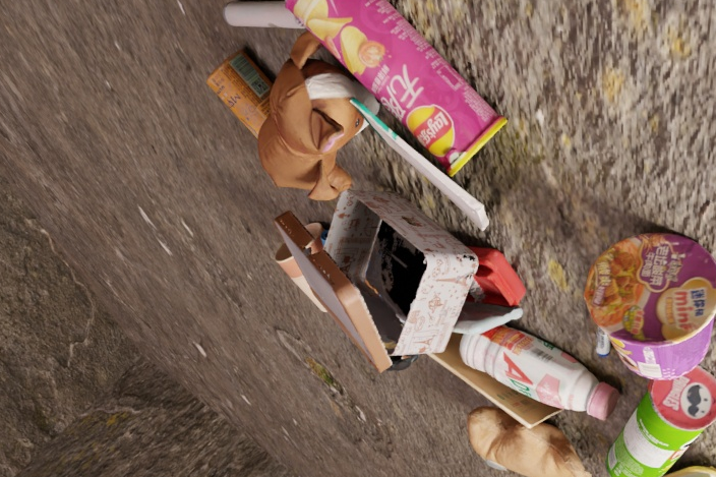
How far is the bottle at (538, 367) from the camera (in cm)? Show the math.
Endpoints: (464, 334), (614, 408)
True span ≈ 19.9 cm
Apparent span = √((614 − 464)² + (408 − 334)²) = 167 px
Focal length ≈ 930 px
Depth = focal length × true span ÷ apparent span = 930 × 19.9 ÷ 167 = 110.8 cm
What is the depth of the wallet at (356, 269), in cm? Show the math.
Endpoints: (369, 223), (369, 301)
True span ≈ 10.4 cm
Apparent span = 301 − 223 = 78 px
Depth = focal length × true span ÷ apparent span = 930 × 10.4 ÷ 78 = 124.0 cm
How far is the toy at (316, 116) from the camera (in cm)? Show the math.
Endpoints: (319, 39), (278, 187)
True span ≈ 15.7 cm
Apparent span = √((319 − 278)² + (187 − 39)²) = 154 px
Depth = focal length × true span ÷ apparent span = 930 × 15.7 ÷ 154 = 94.8 cm
